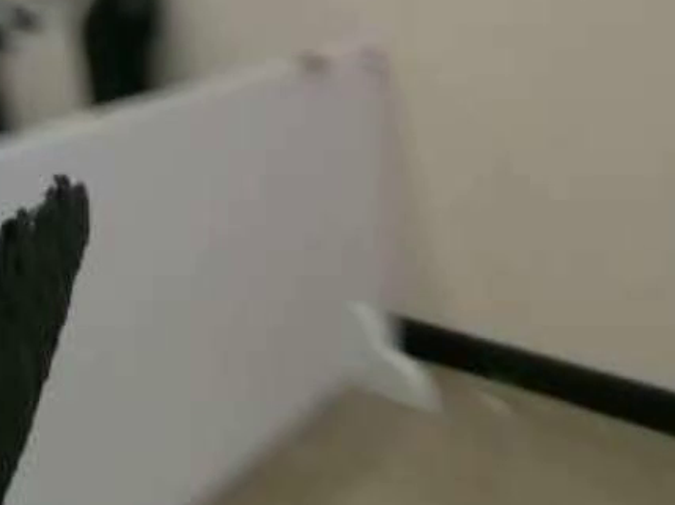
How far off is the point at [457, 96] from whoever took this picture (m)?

1.145

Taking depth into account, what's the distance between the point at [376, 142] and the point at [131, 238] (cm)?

48.0

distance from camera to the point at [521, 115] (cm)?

108.4

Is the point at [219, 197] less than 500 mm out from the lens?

No.

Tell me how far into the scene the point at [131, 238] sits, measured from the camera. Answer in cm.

87.1

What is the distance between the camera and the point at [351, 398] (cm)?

120.1

